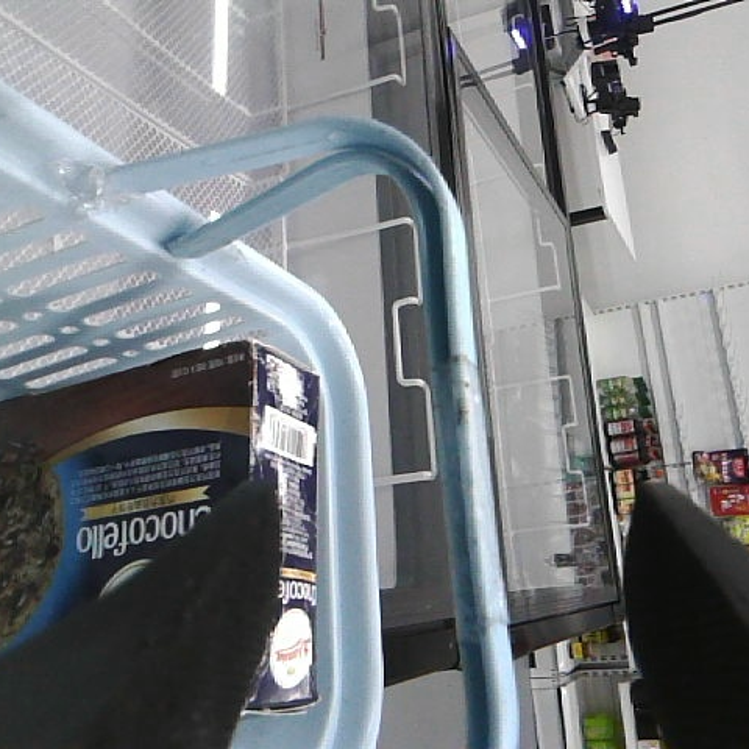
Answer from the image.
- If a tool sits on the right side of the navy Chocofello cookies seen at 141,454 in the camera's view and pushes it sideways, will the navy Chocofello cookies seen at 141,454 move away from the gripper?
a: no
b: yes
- b
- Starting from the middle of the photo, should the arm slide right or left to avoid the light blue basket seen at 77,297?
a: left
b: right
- b
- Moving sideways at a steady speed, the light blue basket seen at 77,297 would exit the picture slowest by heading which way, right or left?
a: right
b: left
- a
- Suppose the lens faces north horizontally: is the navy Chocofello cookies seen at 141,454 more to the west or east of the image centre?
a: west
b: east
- a
